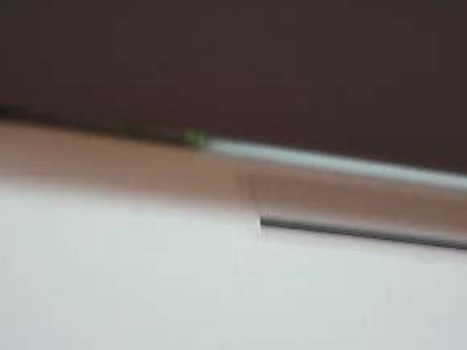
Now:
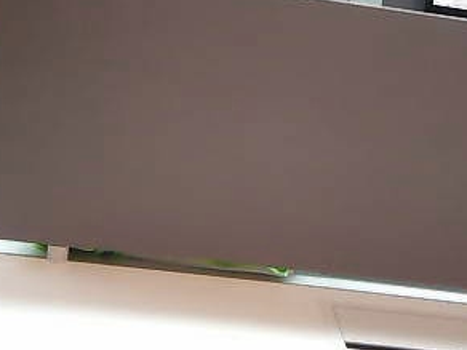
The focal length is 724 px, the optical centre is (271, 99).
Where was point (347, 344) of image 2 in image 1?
[263, 222]
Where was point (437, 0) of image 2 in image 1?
out of view
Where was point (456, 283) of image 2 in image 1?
[378, 158]
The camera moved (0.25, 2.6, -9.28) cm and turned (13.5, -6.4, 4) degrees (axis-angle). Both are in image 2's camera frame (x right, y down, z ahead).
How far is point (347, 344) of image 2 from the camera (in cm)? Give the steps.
Same point in image 1: (263, 222)
Lens distortion: small
With the camera's turn undone = (263, 222) rotated by (-13.5, 6.4, -4) degrees = (362, 407)
Disparity in y = 407 − 344 = 63 px
Pixels from centre = 407 − 99 = 308 px
Depth = (focal length × move down − pixels from centre × move ahead) ÷ disparity = (724 × 2.6 − 308 × (-9.28)) ÷ 63 = (1882.4 − (-2858.24)) ÷ 63 = 4740.64 ÷ 63 = 75.2 cm
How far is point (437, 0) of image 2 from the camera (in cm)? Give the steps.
Same point in image 1: out of view, so can't triangulate
Estimated depth ≈ 361.9 cm
